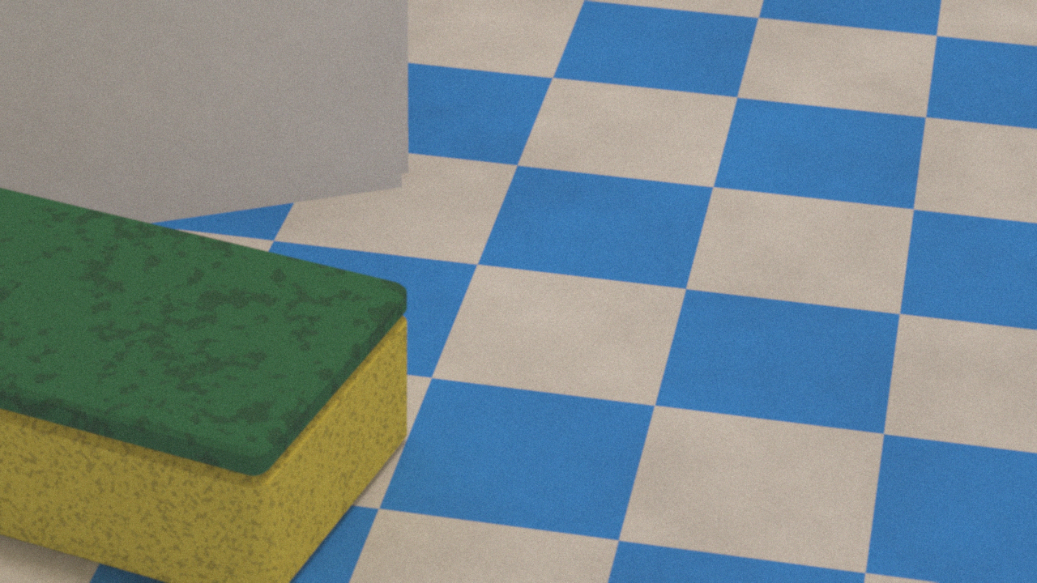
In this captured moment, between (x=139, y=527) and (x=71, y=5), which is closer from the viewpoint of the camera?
(x=139, y=527)

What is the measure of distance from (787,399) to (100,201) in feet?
0.55

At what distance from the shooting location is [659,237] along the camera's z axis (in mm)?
616

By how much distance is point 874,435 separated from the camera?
21.59 inches

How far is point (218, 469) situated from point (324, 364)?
0.03m

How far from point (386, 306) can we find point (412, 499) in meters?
0.04

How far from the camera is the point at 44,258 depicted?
0.53m

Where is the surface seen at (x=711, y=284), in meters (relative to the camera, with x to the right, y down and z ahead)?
(0.044, -0.002, 0.598)

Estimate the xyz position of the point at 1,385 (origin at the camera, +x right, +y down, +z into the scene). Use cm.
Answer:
(-9.6, 1.8, 49.1)

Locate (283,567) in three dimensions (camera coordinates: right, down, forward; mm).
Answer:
(-44, 52, 495)

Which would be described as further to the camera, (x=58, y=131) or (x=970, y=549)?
(x=58, y=131)

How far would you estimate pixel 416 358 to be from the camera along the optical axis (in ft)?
1.87

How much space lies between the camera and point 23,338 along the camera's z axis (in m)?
0.50

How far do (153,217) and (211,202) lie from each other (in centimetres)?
1.4

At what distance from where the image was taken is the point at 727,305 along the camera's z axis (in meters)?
0.59

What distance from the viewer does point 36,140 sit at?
23.47 inches

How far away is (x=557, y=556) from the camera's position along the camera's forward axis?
1.676ft

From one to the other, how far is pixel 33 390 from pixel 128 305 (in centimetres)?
3.3

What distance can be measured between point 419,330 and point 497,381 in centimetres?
2.6

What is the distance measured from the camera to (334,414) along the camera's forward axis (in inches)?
19.75
